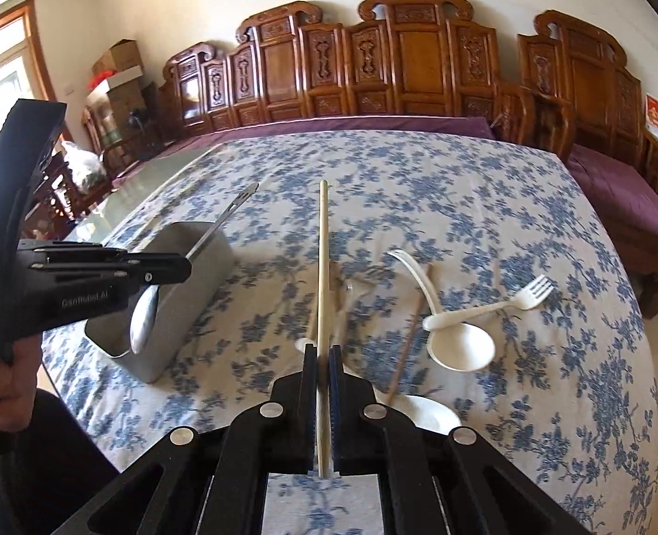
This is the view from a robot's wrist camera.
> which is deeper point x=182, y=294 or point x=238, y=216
Point x=238, y=216 is the more distant one.
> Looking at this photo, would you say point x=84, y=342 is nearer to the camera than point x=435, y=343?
no
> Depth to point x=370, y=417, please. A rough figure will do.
It's roughly 3 in from the lens.
